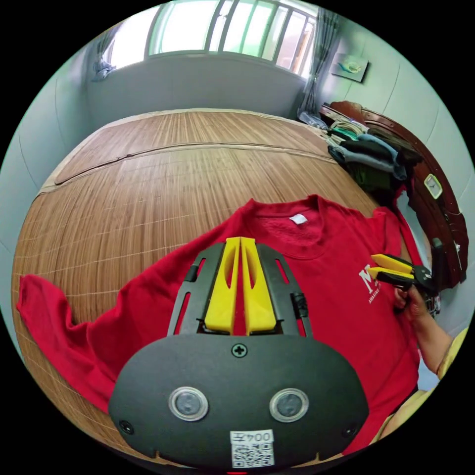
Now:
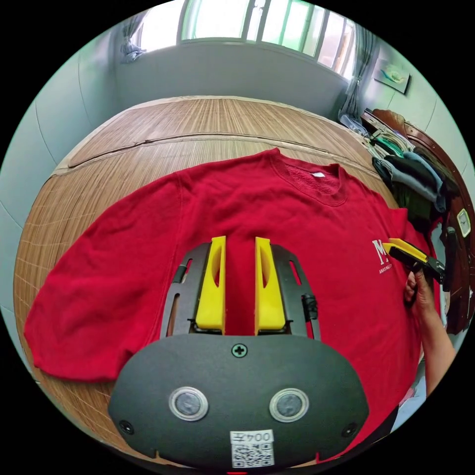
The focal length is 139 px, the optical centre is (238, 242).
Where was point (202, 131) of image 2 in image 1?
[174, 143]
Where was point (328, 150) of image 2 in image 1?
[283, 146]
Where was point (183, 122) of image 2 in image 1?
[157, 137]
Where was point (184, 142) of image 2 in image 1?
[160, 153]
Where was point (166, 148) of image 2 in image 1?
[146, 160]
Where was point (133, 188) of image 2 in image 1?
[125, 192]
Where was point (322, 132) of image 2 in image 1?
[279, 132]
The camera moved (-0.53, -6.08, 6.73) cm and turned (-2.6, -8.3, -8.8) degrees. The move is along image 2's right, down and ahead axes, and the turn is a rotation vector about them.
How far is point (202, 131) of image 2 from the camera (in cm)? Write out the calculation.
Same point in image 1: (174, 143)
Lens distortion: too large to triangulate
Depth ≈ 31.5 cm
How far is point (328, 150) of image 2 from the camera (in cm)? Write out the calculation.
Same point in image 1: (283, 146)
Lens distortion: too large to triangulate
Depth ≈ 38.6 cm
